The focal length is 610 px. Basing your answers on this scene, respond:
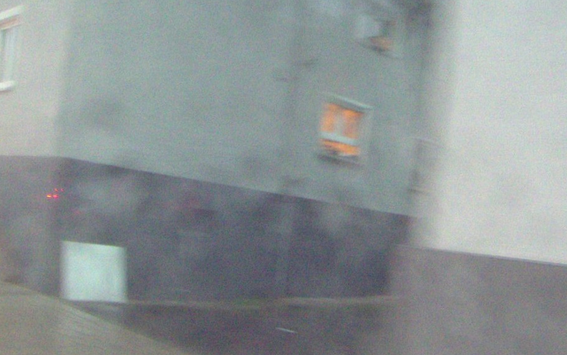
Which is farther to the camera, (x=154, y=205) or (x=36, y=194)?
(x=154, y=205)

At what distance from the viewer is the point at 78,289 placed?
831 cm

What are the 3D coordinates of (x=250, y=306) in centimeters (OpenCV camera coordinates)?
(-58, 214, 1038)

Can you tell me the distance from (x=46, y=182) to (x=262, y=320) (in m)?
3.95

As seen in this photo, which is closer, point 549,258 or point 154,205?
point 549,258

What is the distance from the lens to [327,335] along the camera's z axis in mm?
8234

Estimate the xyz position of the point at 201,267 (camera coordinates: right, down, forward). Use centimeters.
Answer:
(-138, 146, 1011)

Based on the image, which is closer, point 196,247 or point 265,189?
point 196,247

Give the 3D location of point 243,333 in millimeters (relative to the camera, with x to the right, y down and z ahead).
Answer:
(-702, 2616, 10512)

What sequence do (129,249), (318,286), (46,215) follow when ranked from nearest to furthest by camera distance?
(46,215) → (129,249) → (318,286)

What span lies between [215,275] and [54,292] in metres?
2.92

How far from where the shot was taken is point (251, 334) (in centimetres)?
1094

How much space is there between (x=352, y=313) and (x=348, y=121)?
4.42 m

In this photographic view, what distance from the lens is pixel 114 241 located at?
8.91 m

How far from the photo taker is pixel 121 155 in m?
9.18

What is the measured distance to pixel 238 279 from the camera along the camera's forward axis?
1068cm

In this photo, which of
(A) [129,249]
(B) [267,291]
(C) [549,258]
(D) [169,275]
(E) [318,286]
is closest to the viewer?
(C) [549,258]

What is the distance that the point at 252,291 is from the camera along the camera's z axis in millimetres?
10925

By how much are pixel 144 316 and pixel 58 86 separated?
3.45m

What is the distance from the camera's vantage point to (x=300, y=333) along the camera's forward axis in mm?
8046

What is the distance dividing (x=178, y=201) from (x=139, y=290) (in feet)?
5.04

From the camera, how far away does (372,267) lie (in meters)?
13.5

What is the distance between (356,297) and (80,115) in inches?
279
